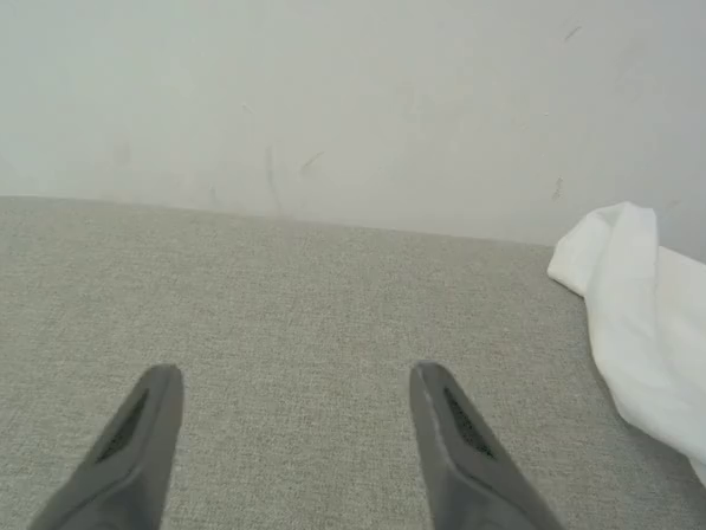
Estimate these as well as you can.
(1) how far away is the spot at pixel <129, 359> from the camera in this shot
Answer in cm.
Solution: About 25.6 cm.
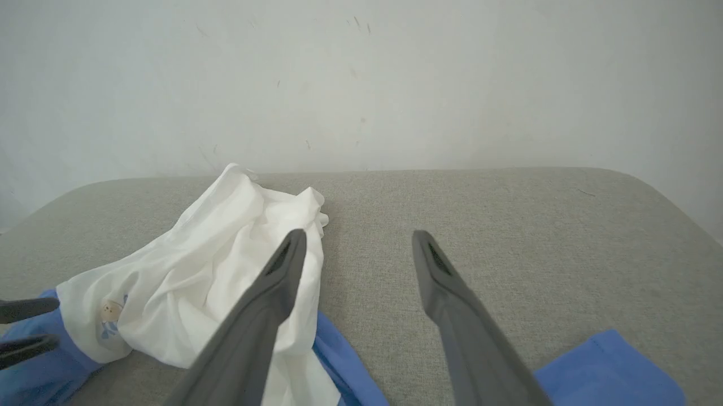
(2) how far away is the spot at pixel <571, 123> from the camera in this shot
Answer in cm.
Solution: About 49.7 cm.
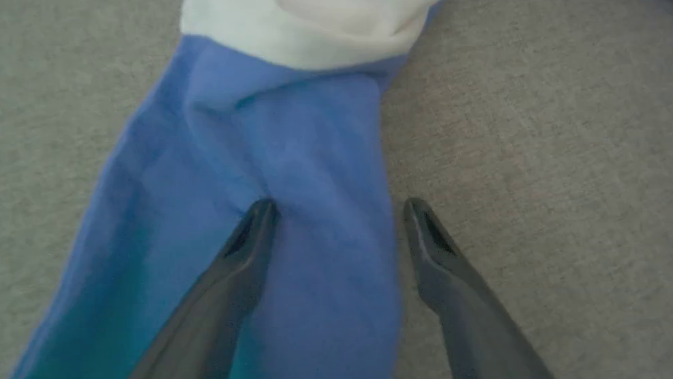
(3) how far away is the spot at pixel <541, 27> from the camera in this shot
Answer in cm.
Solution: About 13.3 cm.
